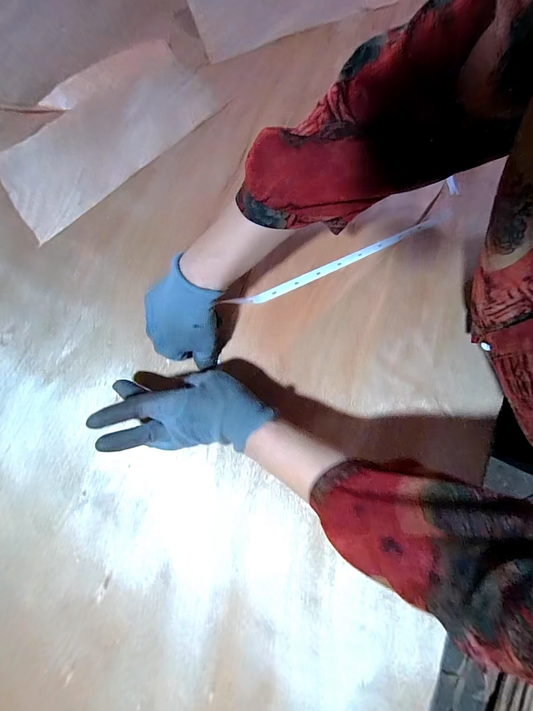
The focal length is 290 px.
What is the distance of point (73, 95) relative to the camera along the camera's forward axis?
427 mm

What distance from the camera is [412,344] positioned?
365mm

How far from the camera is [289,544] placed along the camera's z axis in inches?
13.39

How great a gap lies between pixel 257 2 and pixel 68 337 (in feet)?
2.475

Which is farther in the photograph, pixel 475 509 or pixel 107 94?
pixel 107 94

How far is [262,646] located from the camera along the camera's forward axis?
332 millimetres

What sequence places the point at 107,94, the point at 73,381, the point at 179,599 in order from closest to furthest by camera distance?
1. the point at 179,599
2. the point at 73,381
3. the point at 107,94

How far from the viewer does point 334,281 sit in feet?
1.245

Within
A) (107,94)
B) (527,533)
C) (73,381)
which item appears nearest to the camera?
(527,533)

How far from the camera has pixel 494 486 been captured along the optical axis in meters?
0.509

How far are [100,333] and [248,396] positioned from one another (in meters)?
0.228

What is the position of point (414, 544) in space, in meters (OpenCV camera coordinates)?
(0.104, 0.128, 0.211)

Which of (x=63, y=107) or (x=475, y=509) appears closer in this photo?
(x=475, y=509)

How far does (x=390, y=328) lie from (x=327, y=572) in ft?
0.936

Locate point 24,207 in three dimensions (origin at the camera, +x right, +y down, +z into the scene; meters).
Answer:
(-0.348, -0.219, 0.413)

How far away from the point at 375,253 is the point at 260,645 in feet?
1.541

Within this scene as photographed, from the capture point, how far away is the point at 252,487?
0.346 m

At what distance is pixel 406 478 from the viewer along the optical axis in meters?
0.228

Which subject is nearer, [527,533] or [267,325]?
[527,533]

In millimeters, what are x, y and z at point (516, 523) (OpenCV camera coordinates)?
(160, 104, 189)

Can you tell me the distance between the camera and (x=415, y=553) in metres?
0.209

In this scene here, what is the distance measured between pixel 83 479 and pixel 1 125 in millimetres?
532

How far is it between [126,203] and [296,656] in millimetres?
585
